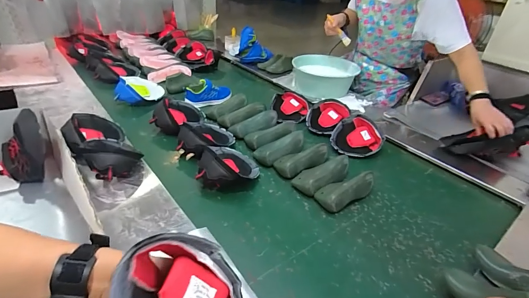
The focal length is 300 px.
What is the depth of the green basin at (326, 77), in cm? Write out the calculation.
Opposite edges: (292, 72), (360, 72)
Real size ≈ 33.4 cm
Apparent size = 360 − 292 = 68 px
Distance = focal length × real size / apparent size = 300 × 33.4 / 68 = 147.4 cm
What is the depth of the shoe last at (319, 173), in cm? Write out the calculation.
Opposite edges: (293, 186), (348, 157)
Real size ≈ 18.2 cm
Apparent size = √((348 − 293)² + (186 − 157)²) = 62 px
Distance = focal length × real size / apparent size = 300 × 18.2 / 62 = 88.1 cm
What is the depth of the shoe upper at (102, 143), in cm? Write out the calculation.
Opposite edges: (70, 117), (130, 174)
Real size ≈ 23.4 cm
Apparent size = √((130 − 70)² + (174 − 117)²) = 83 px
Distance = focal length × real size / apparent size = 300 × 23.4 / 83 = 84.6 cm
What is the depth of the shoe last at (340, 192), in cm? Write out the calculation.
Opposite edges: (316, 201), (373, 173)
Real size ≈ 17.4 cm
Apparent size = √((373 − 316)² + (201 − 173)²) = 64 px
Distance = focal length × real size / apparent size = 300 × 17.4 / 64 = 81.6 cm
